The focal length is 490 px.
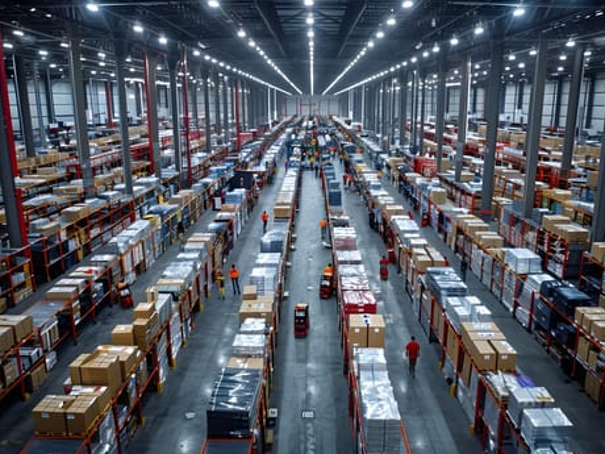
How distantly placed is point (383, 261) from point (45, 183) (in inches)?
800

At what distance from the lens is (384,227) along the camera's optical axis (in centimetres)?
2323

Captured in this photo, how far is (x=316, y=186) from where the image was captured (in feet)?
128

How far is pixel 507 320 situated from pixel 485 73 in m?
42.6

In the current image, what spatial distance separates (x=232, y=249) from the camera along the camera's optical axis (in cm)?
2218

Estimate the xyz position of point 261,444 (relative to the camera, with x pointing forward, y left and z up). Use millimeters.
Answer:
(9145, 779, -4090)

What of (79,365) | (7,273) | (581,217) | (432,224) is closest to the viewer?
(79,365)

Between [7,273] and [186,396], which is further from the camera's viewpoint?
[7,273]

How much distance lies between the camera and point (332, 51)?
124ft

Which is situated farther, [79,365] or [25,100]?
[25,100]

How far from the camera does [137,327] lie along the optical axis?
10.4 meters

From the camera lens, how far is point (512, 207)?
21.8m

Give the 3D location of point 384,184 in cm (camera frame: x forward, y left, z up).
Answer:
(3886, -661, 338)

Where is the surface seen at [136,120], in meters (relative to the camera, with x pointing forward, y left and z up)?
(68.50, 23.37, 14.98)

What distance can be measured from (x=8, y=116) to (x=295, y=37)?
21014mm

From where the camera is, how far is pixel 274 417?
33.4ft

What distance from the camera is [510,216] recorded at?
21.2 m

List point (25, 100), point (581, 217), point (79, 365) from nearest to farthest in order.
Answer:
point (79, 365) < point (581, 217) < point (25, 100)

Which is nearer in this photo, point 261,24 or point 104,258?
point 104,258

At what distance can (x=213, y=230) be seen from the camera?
20000 mm

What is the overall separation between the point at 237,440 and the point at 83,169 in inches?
706

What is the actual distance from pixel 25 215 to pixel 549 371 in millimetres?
19287

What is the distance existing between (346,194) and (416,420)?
25835 mm
